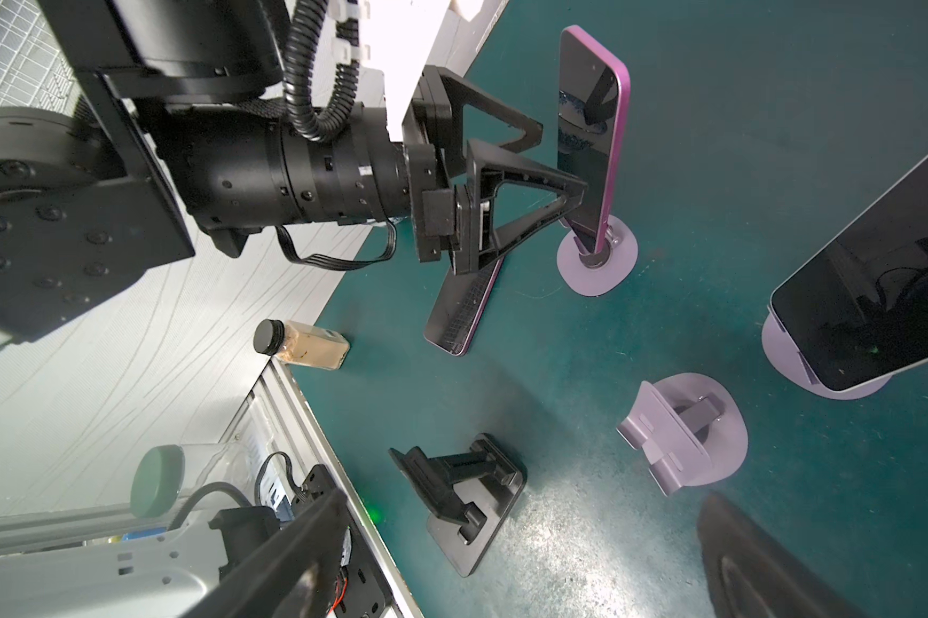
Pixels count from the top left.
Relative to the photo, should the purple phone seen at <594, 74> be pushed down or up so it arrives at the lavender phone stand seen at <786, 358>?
Down
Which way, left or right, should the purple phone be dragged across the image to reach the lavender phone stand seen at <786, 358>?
Right
